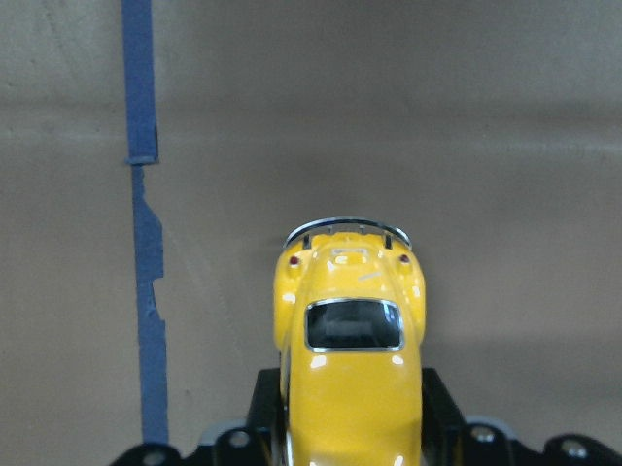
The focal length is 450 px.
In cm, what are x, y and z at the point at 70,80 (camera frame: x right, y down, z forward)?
(-8.2, -5.2, 15.2)

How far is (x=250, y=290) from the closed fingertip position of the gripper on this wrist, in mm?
50

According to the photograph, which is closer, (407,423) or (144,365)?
(407,423)

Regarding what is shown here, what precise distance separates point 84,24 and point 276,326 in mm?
118

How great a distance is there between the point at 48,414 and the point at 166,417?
44 mm

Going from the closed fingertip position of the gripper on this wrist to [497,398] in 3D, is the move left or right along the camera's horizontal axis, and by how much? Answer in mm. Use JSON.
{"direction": "right", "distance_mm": 57}

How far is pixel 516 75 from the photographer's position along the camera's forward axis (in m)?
0.153

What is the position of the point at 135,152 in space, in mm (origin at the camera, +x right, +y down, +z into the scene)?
(-61, -28, 155)

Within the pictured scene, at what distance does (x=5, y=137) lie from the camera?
6.07 inches

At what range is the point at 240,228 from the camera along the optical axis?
15.9 cm

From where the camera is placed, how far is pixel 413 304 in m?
0.135

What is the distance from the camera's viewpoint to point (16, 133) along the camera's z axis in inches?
6.06

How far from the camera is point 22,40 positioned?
0.492 feet

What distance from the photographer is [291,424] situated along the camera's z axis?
0.406 feet

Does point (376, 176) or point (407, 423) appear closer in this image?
point (407, 423)

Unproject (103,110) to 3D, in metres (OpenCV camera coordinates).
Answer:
(-0.071, -0.042, 0.153)

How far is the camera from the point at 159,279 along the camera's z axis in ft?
0.529

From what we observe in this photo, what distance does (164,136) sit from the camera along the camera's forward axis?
0.155 m

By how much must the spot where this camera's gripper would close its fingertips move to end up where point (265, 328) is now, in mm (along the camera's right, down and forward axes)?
(-29, -23, 4)

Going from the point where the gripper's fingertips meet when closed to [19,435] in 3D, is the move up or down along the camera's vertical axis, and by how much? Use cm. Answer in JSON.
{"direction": "down", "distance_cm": 1.9}

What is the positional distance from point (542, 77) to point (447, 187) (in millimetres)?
49

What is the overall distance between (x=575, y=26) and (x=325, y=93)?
8.7 centimetres

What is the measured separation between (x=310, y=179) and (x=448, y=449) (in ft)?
0.303

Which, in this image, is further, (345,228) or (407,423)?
(345,228)

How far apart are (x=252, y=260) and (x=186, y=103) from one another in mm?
58
